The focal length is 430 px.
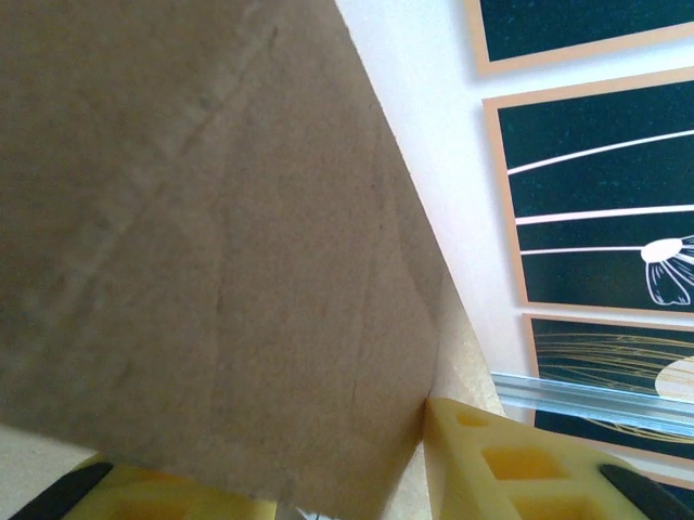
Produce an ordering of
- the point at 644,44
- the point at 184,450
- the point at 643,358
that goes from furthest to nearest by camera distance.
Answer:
the point at 643,358 → the point at 644,44 → the point at 184,450

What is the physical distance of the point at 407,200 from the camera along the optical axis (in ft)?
0.29

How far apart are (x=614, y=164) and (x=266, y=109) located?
1.299 ft

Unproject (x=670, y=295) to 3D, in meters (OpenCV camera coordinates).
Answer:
(0.367, 0.037, 0.478)

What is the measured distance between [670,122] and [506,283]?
27.0 centimetres

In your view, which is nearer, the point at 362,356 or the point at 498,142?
the point at 362,356

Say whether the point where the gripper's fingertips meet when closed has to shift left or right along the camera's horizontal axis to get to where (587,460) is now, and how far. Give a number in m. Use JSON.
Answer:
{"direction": "right", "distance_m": 0.036}

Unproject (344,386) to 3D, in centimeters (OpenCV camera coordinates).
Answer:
(0.0, 2.3, 7.9)

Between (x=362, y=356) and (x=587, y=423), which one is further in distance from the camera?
(x=587, y=423)

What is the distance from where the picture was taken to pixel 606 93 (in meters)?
0.32

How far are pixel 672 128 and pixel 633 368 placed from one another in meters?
0.43

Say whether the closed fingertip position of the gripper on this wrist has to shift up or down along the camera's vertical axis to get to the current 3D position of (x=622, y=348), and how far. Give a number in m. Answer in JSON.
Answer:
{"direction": "down", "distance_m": 0.085}

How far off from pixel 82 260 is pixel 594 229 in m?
0.48

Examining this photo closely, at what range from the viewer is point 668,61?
0.958 ft

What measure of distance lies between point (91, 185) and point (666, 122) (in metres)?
0.40

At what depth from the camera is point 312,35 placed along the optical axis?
0.07 meters

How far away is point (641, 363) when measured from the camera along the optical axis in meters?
0.61

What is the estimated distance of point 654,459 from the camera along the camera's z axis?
2.139ft

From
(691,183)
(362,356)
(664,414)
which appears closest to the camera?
(362,356)

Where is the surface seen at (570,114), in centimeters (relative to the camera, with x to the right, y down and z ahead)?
(18.3, -12.0, 34.5)

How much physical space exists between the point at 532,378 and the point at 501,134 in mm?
533

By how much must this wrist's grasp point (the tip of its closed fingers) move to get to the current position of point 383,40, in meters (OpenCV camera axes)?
(0.029, -0.212, 0.248)

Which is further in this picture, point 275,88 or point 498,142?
point 498,142

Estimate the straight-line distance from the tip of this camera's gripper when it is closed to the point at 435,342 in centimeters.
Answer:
2.5

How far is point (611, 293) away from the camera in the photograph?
1.664 ft

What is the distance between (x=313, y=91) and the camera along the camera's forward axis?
0.07 metres

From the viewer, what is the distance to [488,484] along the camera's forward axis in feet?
0.20
